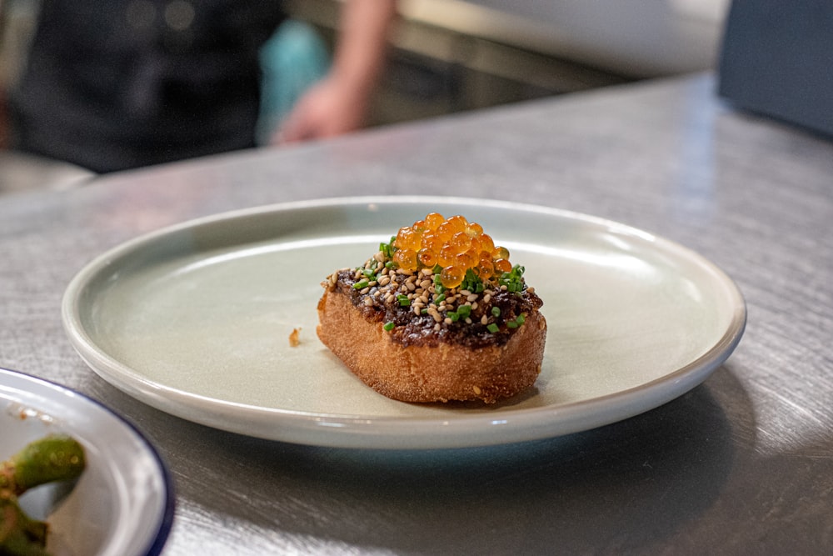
Pick the nearer of the teal fabric and the salmon roe cluster. Tell me briefly. -> The salmon roe cluster is closer.
Between the appetizer on plate at (436,316) and the teal fabric at (288,72), how far is it? A rough figure will do. Tell me briefly. -> The distance is about 103 cm.
How far does the camera sit from the appetizer on plate at (436,316)? A rough figure will do. Tell me briefly. -> Somewhere near 43 cm.
Say how much deeper pixel (747,50) sits than pixel (41,354). A rough figure will do. Tell me briefly. -> The gap is 30 cm.
